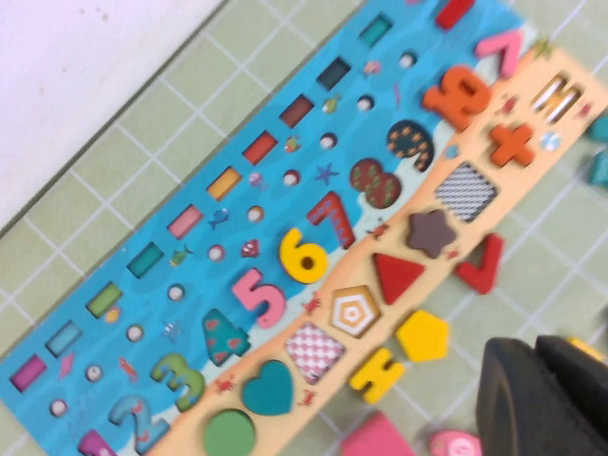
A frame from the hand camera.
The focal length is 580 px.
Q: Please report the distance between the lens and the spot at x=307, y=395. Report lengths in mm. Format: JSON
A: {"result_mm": 406}
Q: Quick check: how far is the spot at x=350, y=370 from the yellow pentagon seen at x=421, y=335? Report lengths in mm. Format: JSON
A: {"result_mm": 56}
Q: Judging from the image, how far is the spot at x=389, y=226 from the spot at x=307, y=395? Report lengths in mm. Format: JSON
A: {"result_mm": 136}
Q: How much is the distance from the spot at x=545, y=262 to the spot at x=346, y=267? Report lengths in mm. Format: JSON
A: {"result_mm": 144}
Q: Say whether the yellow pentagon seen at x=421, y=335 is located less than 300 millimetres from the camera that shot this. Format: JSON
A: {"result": false}
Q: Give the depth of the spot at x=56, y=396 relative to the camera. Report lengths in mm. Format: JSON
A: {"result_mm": 414}
